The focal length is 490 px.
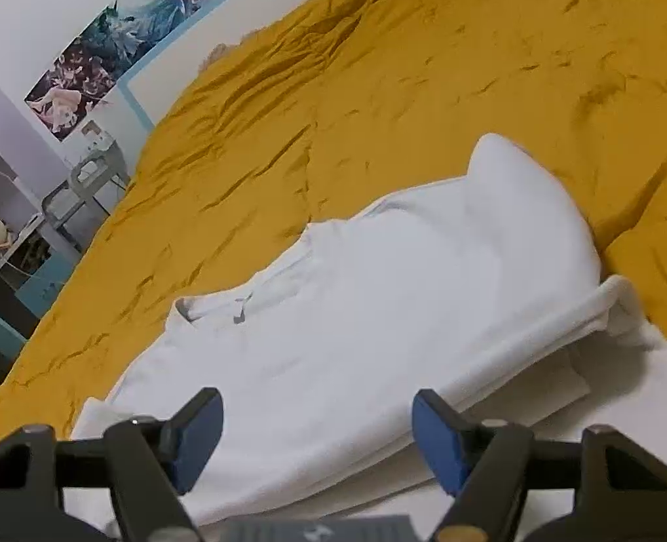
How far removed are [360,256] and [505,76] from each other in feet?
0.980

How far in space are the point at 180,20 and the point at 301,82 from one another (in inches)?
30.09

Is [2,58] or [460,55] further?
[2,58]

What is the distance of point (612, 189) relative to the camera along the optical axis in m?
0.254

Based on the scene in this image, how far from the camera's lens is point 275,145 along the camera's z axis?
0.969 metres

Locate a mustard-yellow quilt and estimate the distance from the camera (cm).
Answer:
(587,58), 41.9 cm

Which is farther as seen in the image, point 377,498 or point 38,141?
point 38,141

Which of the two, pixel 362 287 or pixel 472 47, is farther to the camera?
pixel 472 47

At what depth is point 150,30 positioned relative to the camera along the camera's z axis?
1.685 metres

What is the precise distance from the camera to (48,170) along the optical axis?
1936 mm

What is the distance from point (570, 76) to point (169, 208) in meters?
0.976

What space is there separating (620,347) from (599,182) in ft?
0.396

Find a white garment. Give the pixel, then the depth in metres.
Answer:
(377, 293), 0.341 metres

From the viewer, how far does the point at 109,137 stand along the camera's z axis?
1.943m

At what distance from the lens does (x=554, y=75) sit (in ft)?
1.418

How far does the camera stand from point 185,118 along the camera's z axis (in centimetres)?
142.4

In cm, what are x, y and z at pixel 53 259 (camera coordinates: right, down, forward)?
(-116.4, -5.4, 180.2)

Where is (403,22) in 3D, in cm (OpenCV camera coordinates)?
(18.2, -63.8, 113.7)

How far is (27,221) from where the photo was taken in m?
1.947
